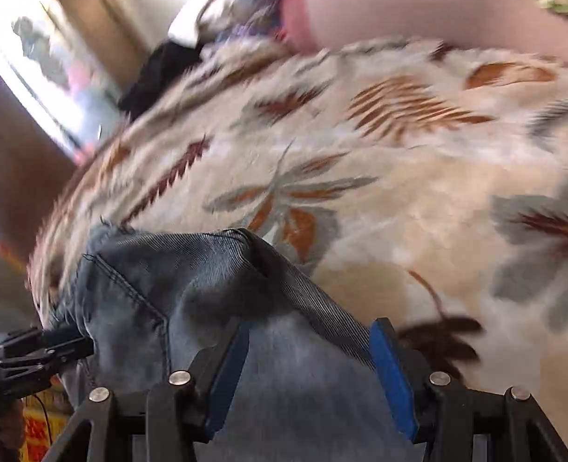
Is the distance from the camera to point <247, 226> greater than the distance to point <202, 110>? (yes/no)
No.
What depth would a depth sensor at the camera report for point <74, 256>? (in cm)
36.7 centimetres.
Where along the depth axis is point <490, 258>, counting from the camera? (in cm)
14.5 centimetres.
Given point <493, 65> and point <470, 325>, return the one farther from the camera.
Point <493, 65>.
Tell me how far into the scene point <240, 256> sits, measured from the camera. (in cm)
17.3 centimetres.
Calculate the distance from point <247, 226> to point <202, 110>. (in cm)
34.5 centimetres.
Point <240, 256> is how far from point <470, 325>? (in cm)
14.3 centimetres.
